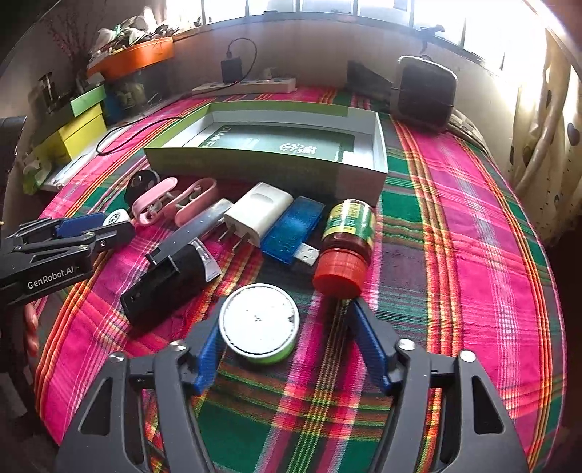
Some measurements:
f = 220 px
> After a horizontal flip of the picture, which one should I tell a viewer is the rightmost, the green-and-white spool or the red-capped bottle at (350, 229)?
1: the red-capped bottle
2: the green-and-white spool
2
> Swiping on a touchscreen showing this image from the red-capped bottle at (350, 229) straight over to the green-and-white spool, would the swipe go left or right?
1: right
2: left
2
> Sweeping upward from the bottom border of the picture, would the red-capped bottle at (350, 229) be reached before the green-and-white spool?
1: yes
2: no
2
